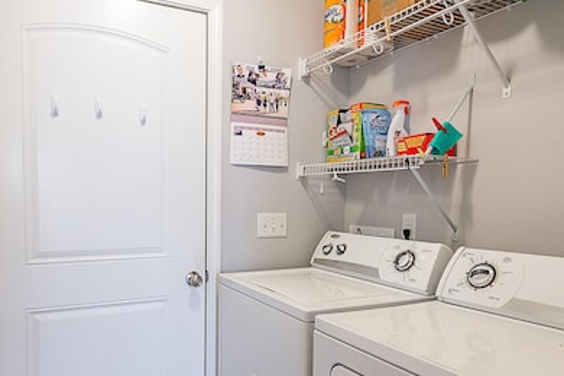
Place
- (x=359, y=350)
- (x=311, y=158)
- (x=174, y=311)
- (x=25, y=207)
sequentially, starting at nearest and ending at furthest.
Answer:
1. (x=359, y=350)
2. (x=25, y=207)
3. (x=174, y=311)
4. (x=311, y=158)

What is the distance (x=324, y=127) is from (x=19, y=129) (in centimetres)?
146

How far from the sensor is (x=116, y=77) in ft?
5.45

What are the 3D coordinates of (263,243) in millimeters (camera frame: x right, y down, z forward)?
(-103, 287, 2035)

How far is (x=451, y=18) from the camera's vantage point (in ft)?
5.49

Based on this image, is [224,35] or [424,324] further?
[224,35]

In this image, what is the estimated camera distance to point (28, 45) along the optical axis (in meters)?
1.48

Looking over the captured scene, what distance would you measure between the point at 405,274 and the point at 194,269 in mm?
906

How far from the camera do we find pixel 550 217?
148 centimetres

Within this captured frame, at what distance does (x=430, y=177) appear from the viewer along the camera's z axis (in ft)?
6.14

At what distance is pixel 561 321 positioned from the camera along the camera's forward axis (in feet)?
3.81

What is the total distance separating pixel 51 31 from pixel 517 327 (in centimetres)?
187

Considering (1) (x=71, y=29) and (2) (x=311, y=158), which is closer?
(1) (x=71, y=29)

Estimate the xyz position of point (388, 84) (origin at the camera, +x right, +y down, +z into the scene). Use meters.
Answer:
(0.49, -0.48, 2.09)

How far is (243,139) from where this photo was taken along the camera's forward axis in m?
1.97

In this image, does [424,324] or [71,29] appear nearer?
[424,324]

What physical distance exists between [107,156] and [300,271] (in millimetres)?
1058

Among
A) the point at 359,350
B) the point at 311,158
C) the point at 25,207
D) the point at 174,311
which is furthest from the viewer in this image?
the point at 311,158

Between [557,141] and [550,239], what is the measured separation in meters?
0.32

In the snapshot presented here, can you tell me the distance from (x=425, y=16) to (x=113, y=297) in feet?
5.50

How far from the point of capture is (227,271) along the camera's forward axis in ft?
6.28

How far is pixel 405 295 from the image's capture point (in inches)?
60.1

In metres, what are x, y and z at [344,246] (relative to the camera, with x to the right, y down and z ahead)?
(0.28, 0.29, 1.98)
